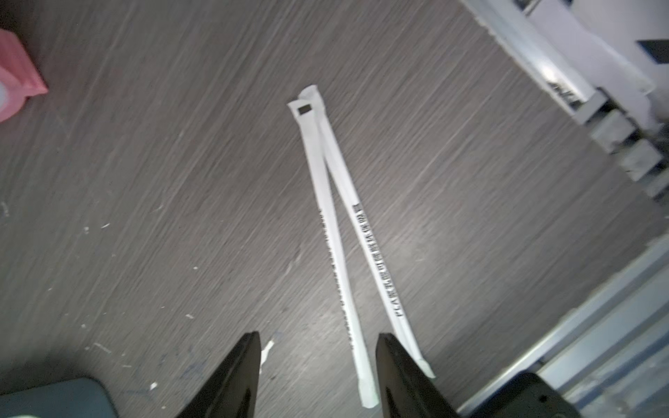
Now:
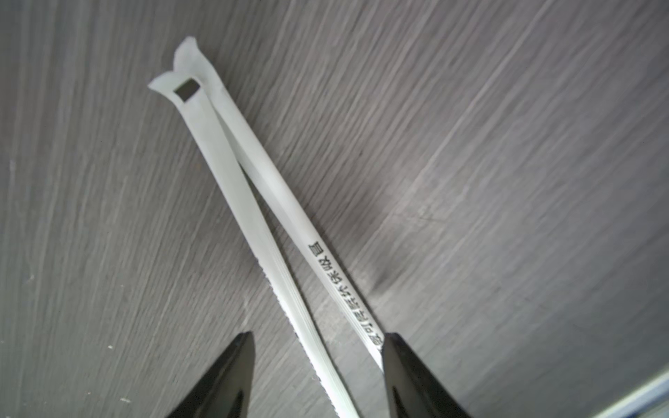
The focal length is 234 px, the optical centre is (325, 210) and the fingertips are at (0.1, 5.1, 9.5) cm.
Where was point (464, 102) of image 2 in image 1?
[445, 139]
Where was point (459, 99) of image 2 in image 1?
[443, 137]
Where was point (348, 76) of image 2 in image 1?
[388, 116]
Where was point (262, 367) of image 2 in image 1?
[302, 295]
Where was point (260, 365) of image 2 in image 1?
[300, 294]
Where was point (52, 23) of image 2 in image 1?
[239, 65]
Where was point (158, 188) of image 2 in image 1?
[267, 160]
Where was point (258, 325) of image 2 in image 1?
[307, 261]
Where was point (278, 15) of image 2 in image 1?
[358, 82]
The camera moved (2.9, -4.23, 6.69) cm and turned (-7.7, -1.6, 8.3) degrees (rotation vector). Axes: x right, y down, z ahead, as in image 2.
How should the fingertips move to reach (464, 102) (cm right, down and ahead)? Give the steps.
In image 1: (445, 139)
Lens distortion: small, but non-square pixels can throw off triangulation
Depth by eye ≈ 8.1 cm
Right of the camera ≈ 4.8 cm
Down from the camera ≈ -3.5 cm
From the fingertips = (right, down, depth) − fingertips = (4.8, -3.5, 8.1) − (0.1, 5.1, 9.5) = (4.7, -8.6, -1.4) cm
Would the fingertips close on that exact spot? no
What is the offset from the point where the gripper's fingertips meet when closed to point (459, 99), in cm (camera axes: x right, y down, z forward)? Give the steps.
In image 1: (443, 137)
Lens distortion: small, but non-square pixels can throw off triangulation
Depth by eye ≈ 8.1 cm
Right of the camera ≈ 4.7 cm
Down from the camera ≈ -3.6 cm
From the fingertips = (right, down, depth) − fingertips = (4.7, -3.6, 8.1) − (0.1, 5.1, 9.5) = (4.6, -8.7, -1.4) cm
Would the fingertips close on that exact spot? no
